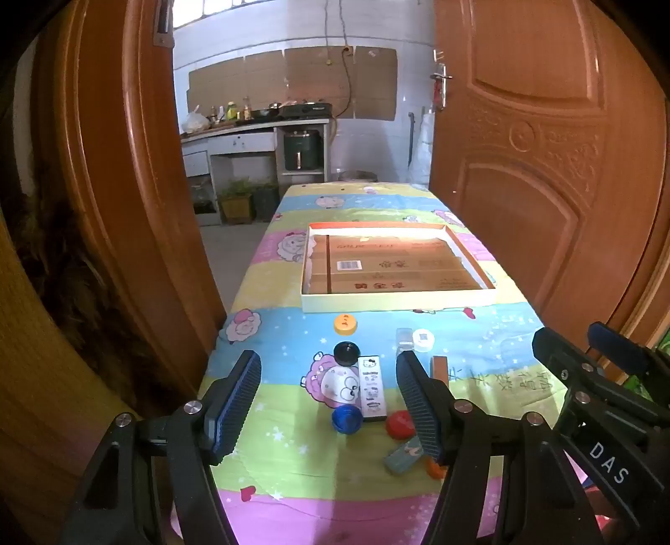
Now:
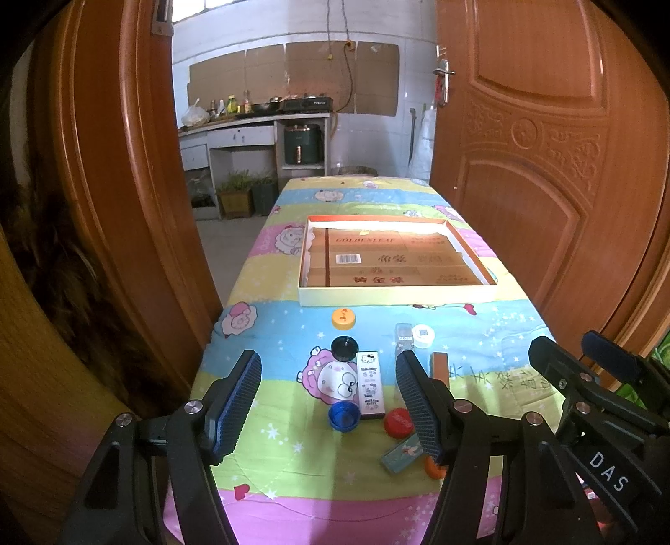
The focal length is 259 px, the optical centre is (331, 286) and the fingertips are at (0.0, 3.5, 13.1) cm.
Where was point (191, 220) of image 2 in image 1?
[195, 226]
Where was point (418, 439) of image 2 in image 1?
[419, 440]
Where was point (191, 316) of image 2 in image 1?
[196, 322]
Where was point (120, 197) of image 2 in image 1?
[126, 206]
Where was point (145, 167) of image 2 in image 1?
[149, 174]
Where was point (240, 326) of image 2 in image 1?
[245, 332]
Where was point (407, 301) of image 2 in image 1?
[408, 306]
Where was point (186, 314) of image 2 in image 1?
[192, 320]
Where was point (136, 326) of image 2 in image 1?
[143, 333]
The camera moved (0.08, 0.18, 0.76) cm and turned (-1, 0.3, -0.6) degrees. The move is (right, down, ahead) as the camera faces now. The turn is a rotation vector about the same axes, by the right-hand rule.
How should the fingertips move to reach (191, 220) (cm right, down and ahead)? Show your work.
In image 1: (195, 226)
Lens distortion: too large to triangulate
Depth: about 26.8 cm
Right of the camera: about -16.5 cm
Down from the camera: about -7.8 cm
From the fingertips = (right, down, depth) - fingertips = (-16.5, -7.8, 26.8) - (0.0, 3.5, 13.1) = (-16.5, -11.3, 13.7) cm
Between the fingers? no
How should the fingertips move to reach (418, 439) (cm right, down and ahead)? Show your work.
In image 1: (419, 440)
Lens distortion: too large to triangulate
Depth: about 19.9 cm
Right of the camera: about 8.1 cm
Down from the camera: about 14.1 cm
From the fingertips = (right, down, depth) - fingertips = (8.1, 14.1, 19.9) - (0.0, 3.5, 13.1) = (8.1, 10.6, 6.8) cm
Between the fingers? no
